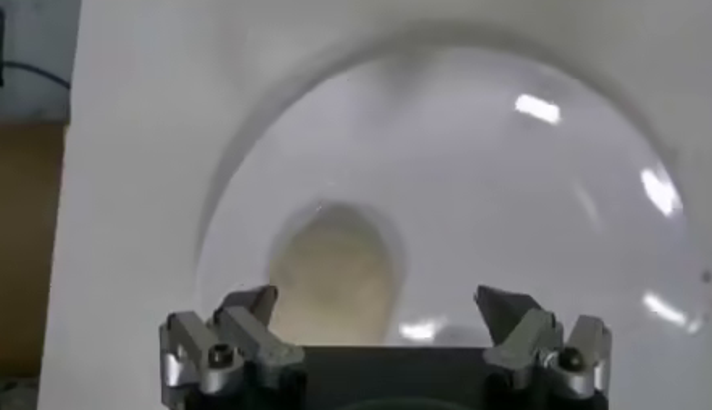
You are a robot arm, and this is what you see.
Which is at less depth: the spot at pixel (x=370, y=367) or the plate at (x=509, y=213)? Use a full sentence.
Out of the spot at pixel (x=370, y=367) and the plate at (x=509, y=213), closest to the camera is the spot at pixel (x=370, y=367).
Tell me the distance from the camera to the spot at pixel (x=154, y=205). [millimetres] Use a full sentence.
From the lens, the spot at pixel (x=154, y=205) is about 335mm away.
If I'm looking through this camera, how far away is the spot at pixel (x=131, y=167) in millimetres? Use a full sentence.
The z-distance from the camera to the spot at pixel (x=131, y=167) is 333mm.
